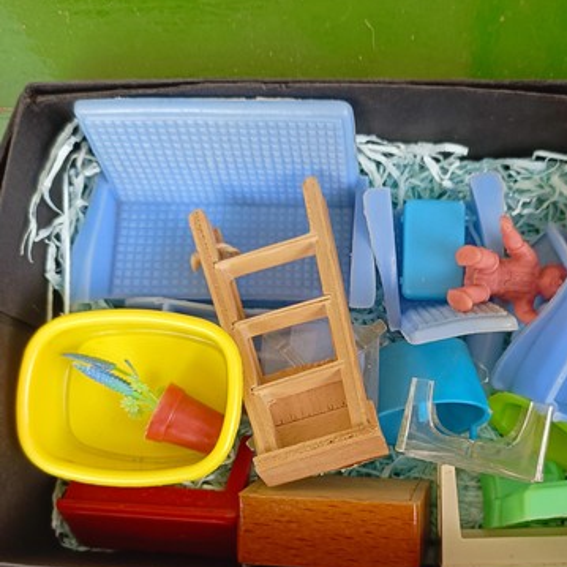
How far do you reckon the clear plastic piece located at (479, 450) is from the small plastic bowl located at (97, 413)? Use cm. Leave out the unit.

10.9

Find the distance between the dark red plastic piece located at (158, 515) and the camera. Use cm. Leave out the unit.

33.4

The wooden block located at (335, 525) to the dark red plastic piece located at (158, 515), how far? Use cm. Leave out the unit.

4.9

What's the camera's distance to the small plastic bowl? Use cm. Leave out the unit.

34.9

